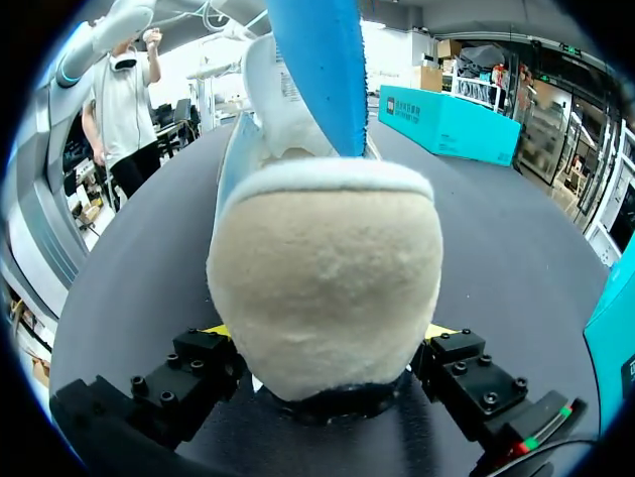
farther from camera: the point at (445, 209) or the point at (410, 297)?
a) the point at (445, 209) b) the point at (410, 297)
a) the point at (445, 209)
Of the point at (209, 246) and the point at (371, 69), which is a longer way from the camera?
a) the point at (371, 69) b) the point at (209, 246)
a) the point at (371, 69)
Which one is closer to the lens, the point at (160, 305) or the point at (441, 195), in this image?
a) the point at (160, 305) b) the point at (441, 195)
a) the point at (160, 305)
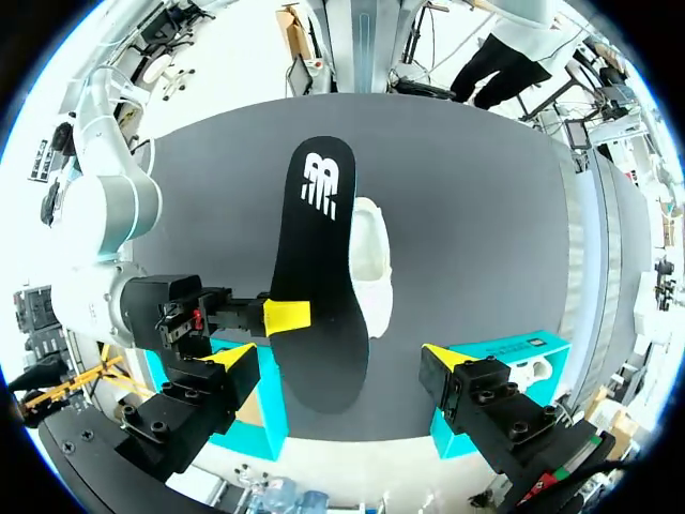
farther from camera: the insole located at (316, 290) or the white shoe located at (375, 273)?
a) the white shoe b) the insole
a) the white shoe
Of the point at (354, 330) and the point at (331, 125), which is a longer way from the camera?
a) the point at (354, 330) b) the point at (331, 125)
b) the point at (331, 125)
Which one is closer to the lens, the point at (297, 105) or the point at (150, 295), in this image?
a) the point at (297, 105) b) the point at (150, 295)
b) the point at (150, 295)
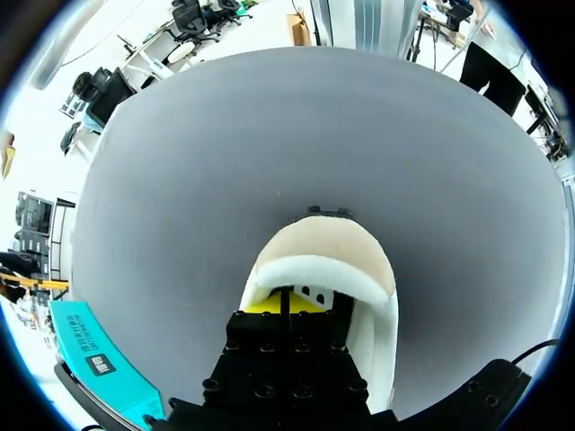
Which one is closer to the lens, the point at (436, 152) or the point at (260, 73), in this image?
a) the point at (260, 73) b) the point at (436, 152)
b) the point at (436, 152)
